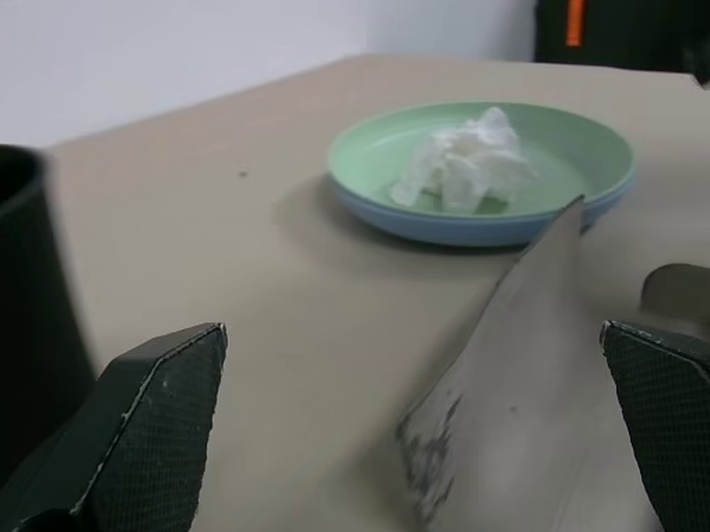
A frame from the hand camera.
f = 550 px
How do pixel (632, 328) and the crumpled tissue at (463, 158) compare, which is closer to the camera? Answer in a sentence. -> The closer one is pixel (632, 328).
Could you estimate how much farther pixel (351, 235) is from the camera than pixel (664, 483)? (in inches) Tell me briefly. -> About 9 inches further away.
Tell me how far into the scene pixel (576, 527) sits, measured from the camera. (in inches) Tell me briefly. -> Somewhere near 6 inches.
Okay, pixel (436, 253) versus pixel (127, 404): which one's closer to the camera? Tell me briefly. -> Closer: pixel (127, 404)
